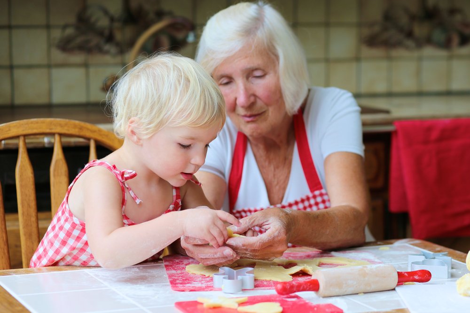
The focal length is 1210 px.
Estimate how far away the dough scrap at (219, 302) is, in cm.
158.7
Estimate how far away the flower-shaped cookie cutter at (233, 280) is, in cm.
165.7
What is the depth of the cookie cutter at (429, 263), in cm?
172.2
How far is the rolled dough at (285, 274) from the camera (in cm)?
174.6
